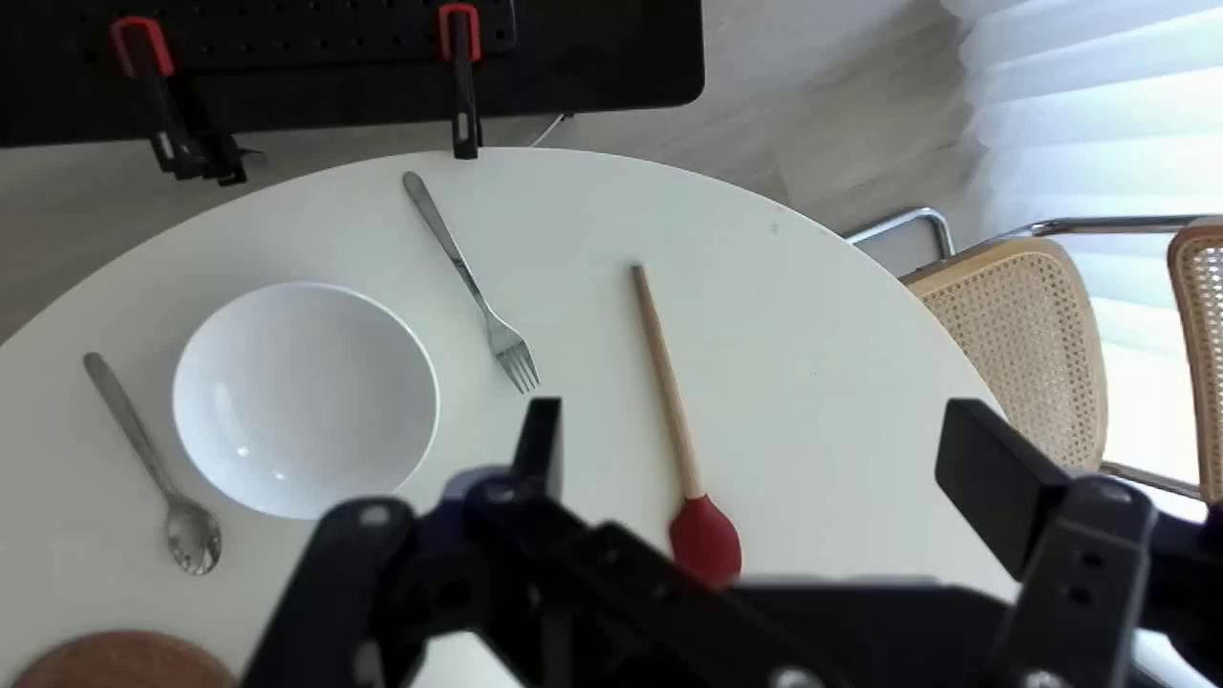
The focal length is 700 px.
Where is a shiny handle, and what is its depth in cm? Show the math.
Pixel: (99, 371)
Endpoints: (88, 352), (175, 498)
Size in pixels = √((175 - 88)² + (498 - 352)²) = 170 px
True size ≈ 12.7 cm
Depth = focal length × true size / size in pixels = 700 × 12.7 / 170 = 52.3 cm
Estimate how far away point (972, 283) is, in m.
1.097
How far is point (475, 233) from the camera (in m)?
0.565
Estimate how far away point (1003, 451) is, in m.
0.134
